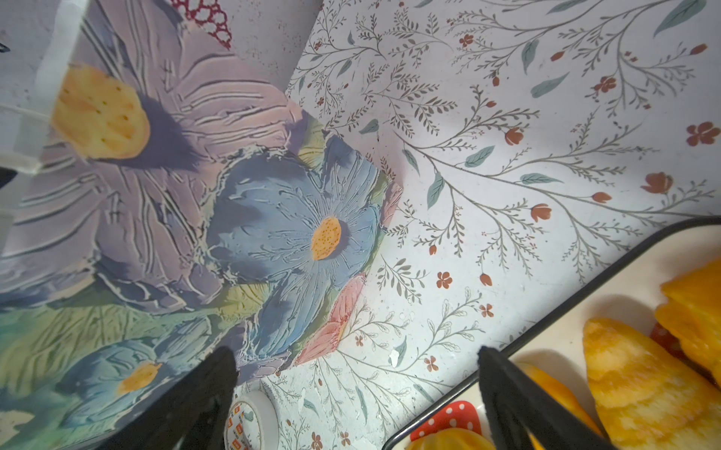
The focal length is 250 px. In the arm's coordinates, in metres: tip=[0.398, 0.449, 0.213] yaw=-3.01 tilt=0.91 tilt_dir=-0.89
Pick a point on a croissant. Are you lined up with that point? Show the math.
Croissant: pixel (657, 402)
Where the gripper would land if lowered straight down: (467, 322)
Error right in the image ≈ 0.109 m
Error up in the image ≈ -0.033 m
Image right, in the arm's axes = (cos(yaw), sin(yaw)) = (cos(-3.01), sin(-3.01)) = (-0.991, -0.131)
Image up, in the arm's axes = (-sin(yaw), cos(yaw)) = (0.131, -0.991)
Move = error right × image right + error up × image up = 0.109 × (-0.991, -0.131) + (-0.033) × (0.131, -0.991) = (-0.112, 0.018) m
New position = tip + move = (0.398, 0.449) + (-0.112, 0.018) = (0.286, 0.467) m
Length of the move = √((-0.112)² + 0.018²) = 0.113 m
Lined up (within 0.02 m)? 0.113 ≥ 0.02, so no
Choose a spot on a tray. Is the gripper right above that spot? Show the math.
Tray: pixel (622, 296)
Where the gripper would land if lowered straight down: (467, 322)
Error right in the image ≈ 0.110 m
Error up in the image ≈ 0.024 m
Image right, in the arm's axes = (cos(yaw), sin(yaw)) = (cos(-3.01), sin(-3.01)) = (-0.991, -0.131)
Image up, in the arm's axes = (-sin(yaw), cos(yaw)) = (0.131, -0.991)
Move = error right × image right + error up × image up = 0.110 × (-0.991, -0.131) + 0.024 × (0.131, -0.991) = (-0.106, -0.038) m
New position = tip + move = (0.398, 0.449) + (-0.106, -0.038) = (0.292, 0.411) m
Length of the move = √((-0.106)² + (-0.038)²) = 0.113 m
Lined up (within 0.02 m)? 0.113 ≥ 0.02, so no
